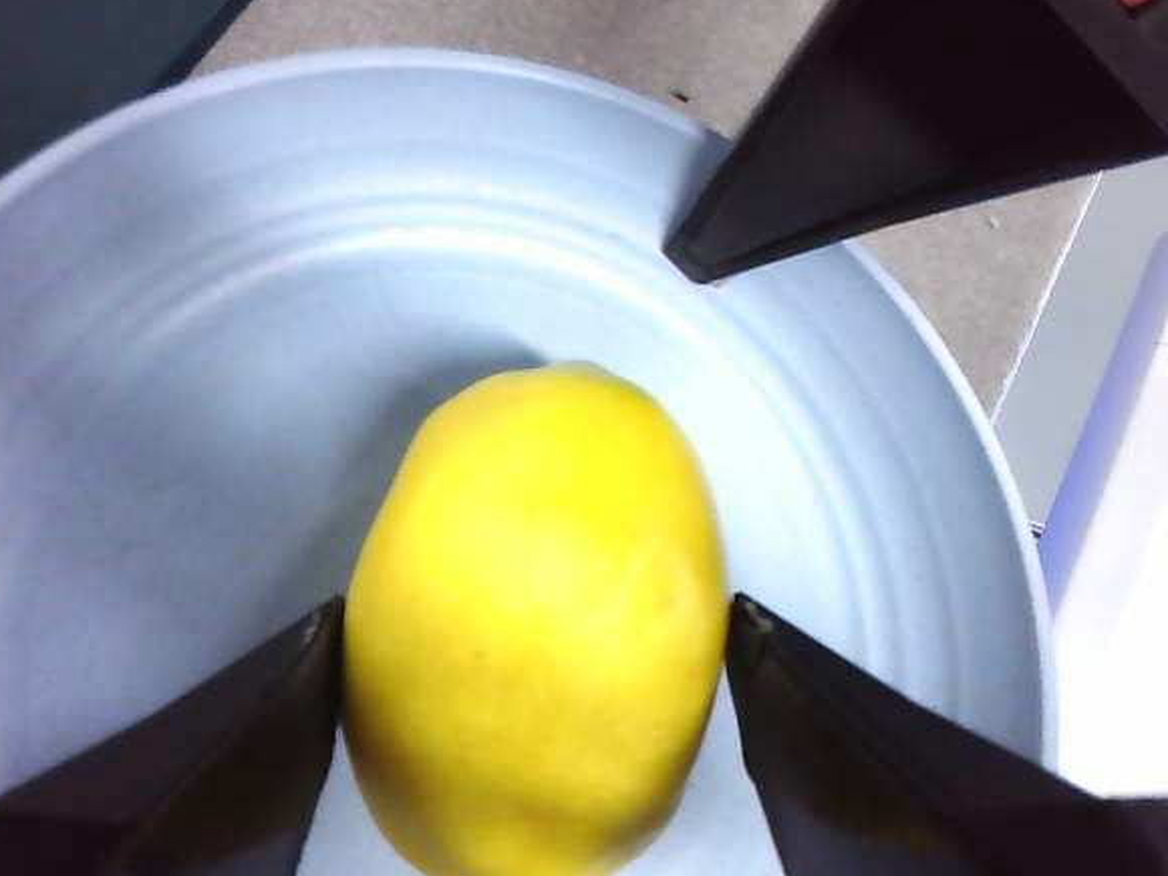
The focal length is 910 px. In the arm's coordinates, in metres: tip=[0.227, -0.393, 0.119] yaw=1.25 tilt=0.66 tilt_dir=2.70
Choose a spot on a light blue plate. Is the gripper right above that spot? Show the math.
Light blue plate: at (143, 361)
Where the gripper would land: (538, 626)
Gap right in the picture: about -0.074 m
Gap up in the picture: about 0.055 m
Picture right, in the arm's axes = (cos(yaw), sin(yaw)) = (cos(1.25), sin(1.25)) = (0.315, 0.949)
Picture up, in the arm's axes = (-sin(yaw), cos(yaw)) = (-0.949, 0.315)
Move = gap right * picture right + gap up * picture up = -0.074 * (0.315, 0.949) + 0.055 * (-0.949, 0.315) = (-0.076, -0.053) m
Goal = tip + move = (0.227, -0.393) + (-0.076, -0.053) = (0.151, -0.446) m
Length of the move = sqrt((-0.076)^2 + (-0.053)^2) = 0.093 m
Lined up (within 0.02 m)? 0.093 >= 0.02, so no
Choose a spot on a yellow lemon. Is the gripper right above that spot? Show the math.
Yellow lemon: at (534, 625)
Where the gripper would land: (538, 626)
Gap right in the picture: about -0.004 m
Gap up in the picture: about -0.003 m
Picture right, in the arm's axes = (cos(yaw), sin(yaw)) = (cos(1.25), sin(1.25)) = (0.315, 0.949)
Picture up, in the arm's axes = (-sin(yaw), cos(yaw)) = (-0.949, 0.315)
Move = gap right * picture right + gap up * picture up = -0.004 * (0.315, 0.949) + (-0.003) * (-0.949, 0.315) = (0.002, -0.005) m
Goal = tip + move = (0.227, -0.393) + (0.002, -0.005) = (0.229, -0.398) m
Length of the move = sqrt(0.002^2 + (-0.005)^2) = 0.005 m
Lined up (within 0.02 m)? 0.005 < 0.02, so yes
